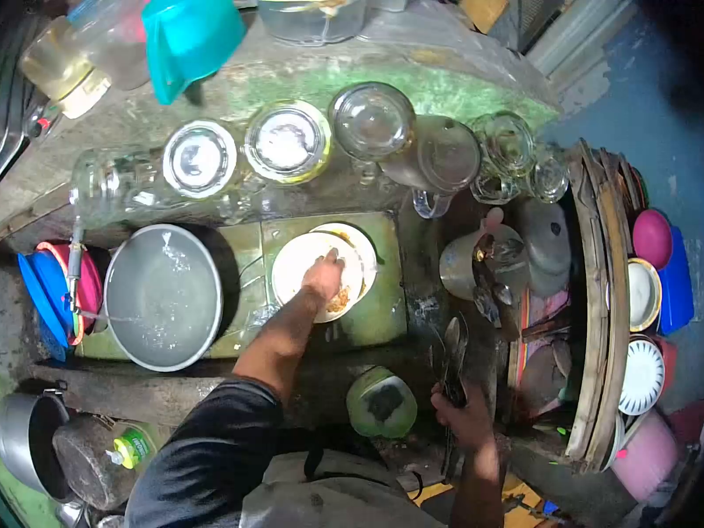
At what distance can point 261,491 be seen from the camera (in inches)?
6.34

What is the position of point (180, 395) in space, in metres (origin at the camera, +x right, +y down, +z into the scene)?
(-0.387, 0.300, 0.473)

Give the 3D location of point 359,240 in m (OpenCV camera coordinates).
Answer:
(0.021, -0.064, 0.737)

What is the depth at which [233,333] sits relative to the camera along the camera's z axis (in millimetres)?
711

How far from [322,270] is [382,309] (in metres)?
0.273

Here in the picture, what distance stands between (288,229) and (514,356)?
3.262 ft

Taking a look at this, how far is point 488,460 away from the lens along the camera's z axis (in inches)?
11.35

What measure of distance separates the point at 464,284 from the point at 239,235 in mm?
621

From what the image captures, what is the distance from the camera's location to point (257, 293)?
74.6 cm

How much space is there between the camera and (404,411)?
1.715 ft

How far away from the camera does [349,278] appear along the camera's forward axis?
27.54 inches

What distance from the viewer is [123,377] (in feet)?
1.556

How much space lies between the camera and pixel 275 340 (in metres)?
0.354

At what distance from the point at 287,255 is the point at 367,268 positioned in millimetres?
218

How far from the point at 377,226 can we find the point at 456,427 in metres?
0.616

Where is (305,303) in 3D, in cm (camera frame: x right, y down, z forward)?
(-8.7, 7.4, 50.1)

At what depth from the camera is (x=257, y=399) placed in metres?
0.252
